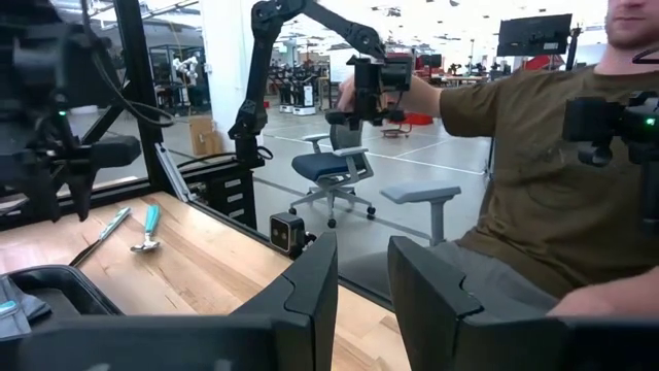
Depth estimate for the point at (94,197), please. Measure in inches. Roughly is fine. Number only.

25

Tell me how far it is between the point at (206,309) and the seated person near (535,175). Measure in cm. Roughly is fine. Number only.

54

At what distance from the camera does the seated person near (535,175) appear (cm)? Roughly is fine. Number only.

55

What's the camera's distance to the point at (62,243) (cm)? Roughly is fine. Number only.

51

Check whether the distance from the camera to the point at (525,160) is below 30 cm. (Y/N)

N.

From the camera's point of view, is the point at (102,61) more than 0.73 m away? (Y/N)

N.

